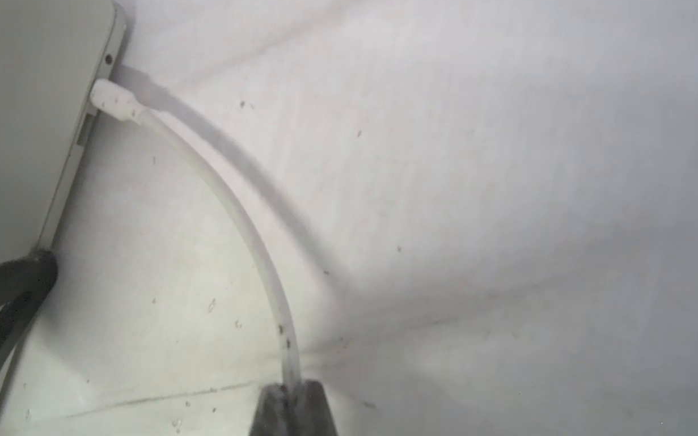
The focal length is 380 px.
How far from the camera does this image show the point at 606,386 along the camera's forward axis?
0.097 metres

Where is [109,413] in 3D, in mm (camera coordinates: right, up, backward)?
(-85, -64, -128)

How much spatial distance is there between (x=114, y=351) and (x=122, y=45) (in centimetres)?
11.1

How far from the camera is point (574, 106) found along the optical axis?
0.333 ft

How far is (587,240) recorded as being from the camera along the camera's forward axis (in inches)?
3.91

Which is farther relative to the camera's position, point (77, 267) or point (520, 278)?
point (77, 267)

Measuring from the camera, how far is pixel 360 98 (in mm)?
114

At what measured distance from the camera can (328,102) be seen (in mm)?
116

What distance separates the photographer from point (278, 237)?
0.385 feet

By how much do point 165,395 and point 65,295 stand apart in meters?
0.058

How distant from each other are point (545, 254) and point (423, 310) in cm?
3.1

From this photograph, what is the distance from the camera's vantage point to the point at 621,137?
99 millimetres

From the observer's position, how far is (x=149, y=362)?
12.6 centimetres

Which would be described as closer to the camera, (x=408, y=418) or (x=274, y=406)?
(x=274, y=406)

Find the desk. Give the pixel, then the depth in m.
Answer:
(516, 151), 0.104 m

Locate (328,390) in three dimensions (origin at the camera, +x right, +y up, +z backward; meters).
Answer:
(-0.007, -0.045, -0.111)

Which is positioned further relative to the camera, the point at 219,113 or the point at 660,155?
the point at 219,113

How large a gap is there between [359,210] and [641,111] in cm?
6.9
